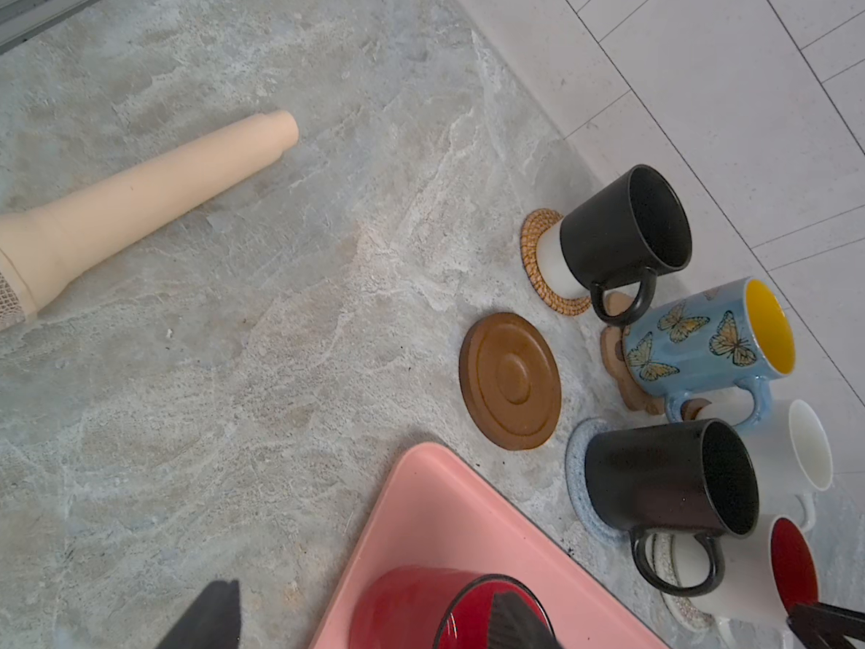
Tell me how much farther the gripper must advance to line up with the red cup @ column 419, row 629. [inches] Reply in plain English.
The forward distance from the fingertips along the gripper's axis to the red cup @ column 419, row 629 is 3.7 inches.
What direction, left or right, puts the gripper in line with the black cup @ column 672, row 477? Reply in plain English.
Relative to the end effector, the black cup @ column 672, row 477 falls on the right.
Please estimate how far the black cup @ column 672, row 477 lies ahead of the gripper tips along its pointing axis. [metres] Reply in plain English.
The forward distance from the fingertips along the gripper's axis to the black cup @ column 672, row 477 is 0.222 metres.
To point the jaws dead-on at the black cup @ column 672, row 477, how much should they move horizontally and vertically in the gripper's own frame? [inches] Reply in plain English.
The sideways and vertical offset from the gripper's axis to the black cup @ column 672, row 477 is 9.4 inches right and 7.0 inches down.
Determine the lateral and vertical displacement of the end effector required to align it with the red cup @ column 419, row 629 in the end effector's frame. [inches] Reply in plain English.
The alignment correction needed for the red cup @ column 419, row 629 in the end effector's frame is 1.2 inches right and 6.0 inches down.
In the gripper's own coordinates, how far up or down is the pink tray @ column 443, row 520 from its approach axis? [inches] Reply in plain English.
For the arm to point straight at the pink tray @ column 443, row 520, its up/down shift in the gripper's frame is 7.4 inches down.
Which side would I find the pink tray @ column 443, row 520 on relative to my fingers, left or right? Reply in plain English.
To grasp the pink tray @ column 443, row 520, the jaws have to slide right.
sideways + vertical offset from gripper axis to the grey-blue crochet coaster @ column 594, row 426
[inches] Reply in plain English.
The in-plane displacement from the gripper axis to the grey-blue crochet coaster @ column 594, row 426 amounts to 8.7 inches right and 7.9 inches down.
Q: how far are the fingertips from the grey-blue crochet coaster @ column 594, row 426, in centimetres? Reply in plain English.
Straight-line range from the fingertips to the grey-blue crochet coaster @ column 594, row 426: 42.9 centimetres.
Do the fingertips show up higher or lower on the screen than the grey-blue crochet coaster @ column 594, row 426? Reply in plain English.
In the photo, the fingertips appear lower than the grey-blue crochet coaster @ column 594, row 426.
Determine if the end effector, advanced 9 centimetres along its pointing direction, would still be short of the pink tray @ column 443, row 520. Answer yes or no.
yes
